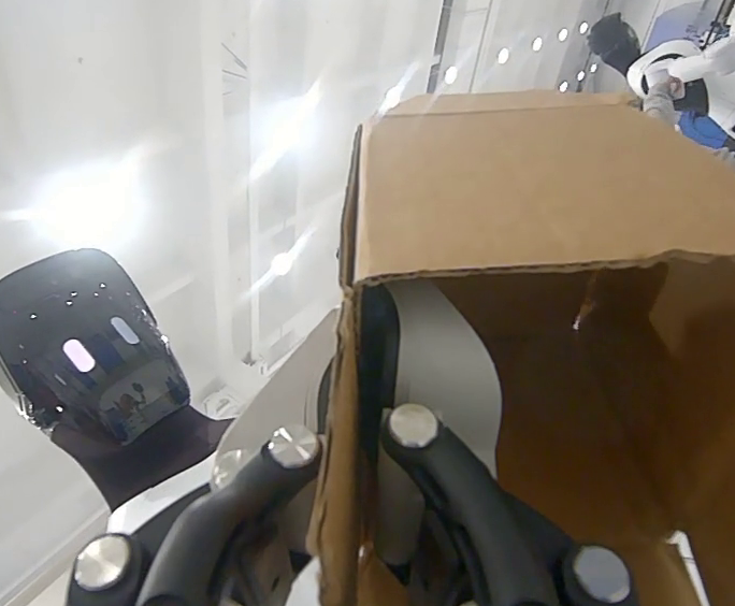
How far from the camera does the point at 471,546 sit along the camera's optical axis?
0.238 feet

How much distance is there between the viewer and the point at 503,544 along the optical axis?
0.07 m

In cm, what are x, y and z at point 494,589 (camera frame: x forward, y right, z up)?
(6.5, 1.7, -3.6)

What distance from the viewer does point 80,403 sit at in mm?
477

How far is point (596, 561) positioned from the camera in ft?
0.24

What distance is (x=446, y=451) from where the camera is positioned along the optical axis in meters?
0.08

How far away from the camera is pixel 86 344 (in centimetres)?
49.2

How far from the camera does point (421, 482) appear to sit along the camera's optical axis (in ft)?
0.28

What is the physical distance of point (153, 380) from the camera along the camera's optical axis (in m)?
0.51

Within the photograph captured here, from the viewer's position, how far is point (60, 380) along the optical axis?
47.5 cm
